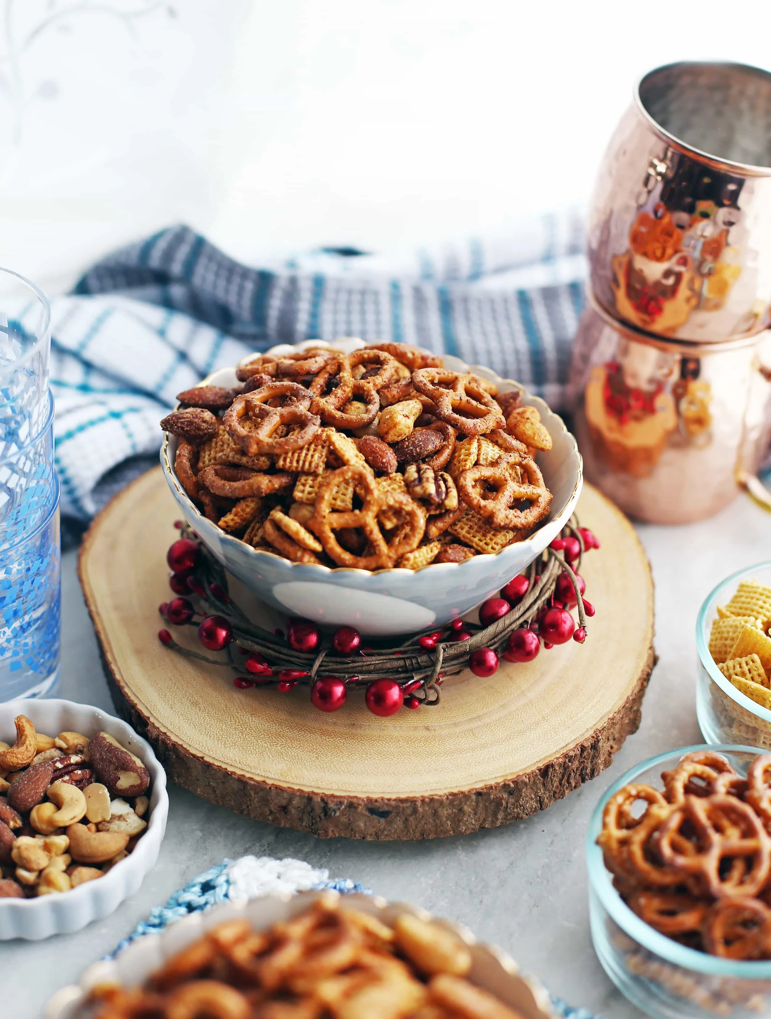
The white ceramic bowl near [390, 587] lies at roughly 563 millimeters from the camera.
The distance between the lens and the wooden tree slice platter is 590 millimeters.
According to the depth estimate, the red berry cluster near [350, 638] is 593 millimeters from the camera.
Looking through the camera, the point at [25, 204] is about 853 millimeters away.
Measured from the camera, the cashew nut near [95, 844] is 549 millimeters away.
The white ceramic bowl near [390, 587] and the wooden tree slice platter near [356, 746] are 71 millimeters apart.
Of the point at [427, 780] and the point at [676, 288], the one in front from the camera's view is the point at [427, 780].
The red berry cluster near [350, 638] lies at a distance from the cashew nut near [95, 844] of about 125 millimeters.
